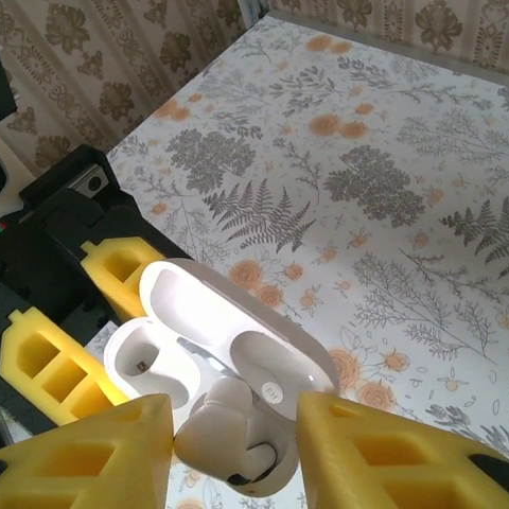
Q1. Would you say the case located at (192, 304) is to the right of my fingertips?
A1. No

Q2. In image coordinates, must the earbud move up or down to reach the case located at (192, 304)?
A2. Up

